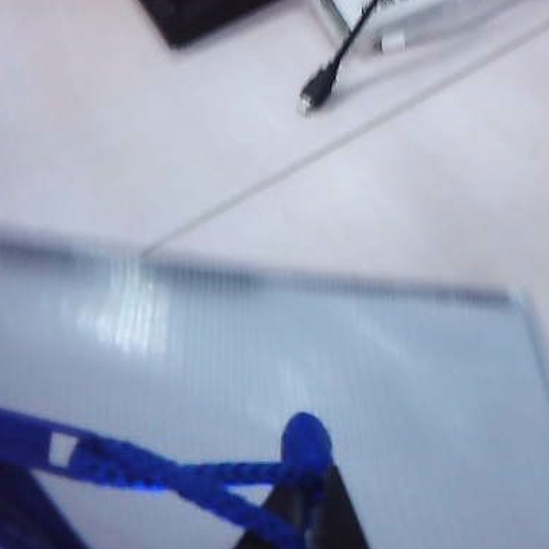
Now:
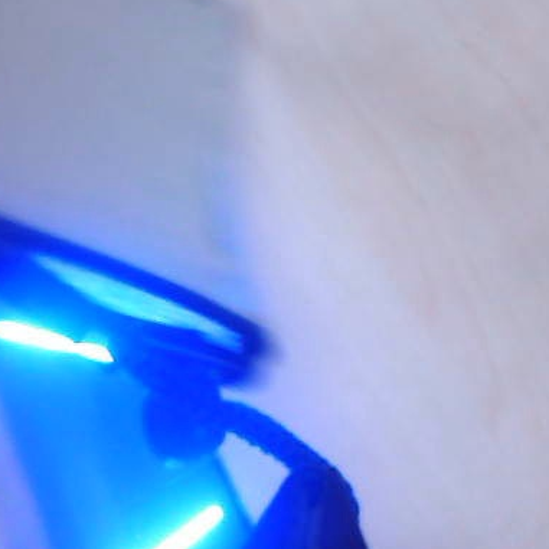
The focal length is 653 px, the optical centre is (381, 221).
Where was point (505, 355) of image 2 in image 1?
out of view
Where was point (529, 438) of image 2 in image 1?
out of view
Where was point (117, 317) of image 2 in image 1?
out of view
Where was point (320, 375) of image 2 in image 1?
out of view
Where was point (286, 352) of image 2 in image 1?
out of view
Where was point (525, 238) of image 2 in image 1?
out of view
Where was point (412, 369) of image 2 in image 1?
out of view
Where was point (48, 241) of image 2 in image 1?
out of view
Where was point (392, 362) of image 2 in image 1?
out of view
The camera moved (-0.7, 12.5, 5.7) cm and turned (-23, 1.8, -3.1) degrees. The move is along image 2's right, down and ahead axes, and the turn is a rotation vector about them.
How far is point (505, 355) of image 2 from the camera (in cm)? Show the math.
In image 1: out of view, so can't triangulate
Depth by eye ≈ 26.3 cm
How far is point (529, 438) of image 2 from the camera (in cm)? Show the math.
In image 1: out of view, so can't triangulate
Depth by eye ≈ 25.5 cm
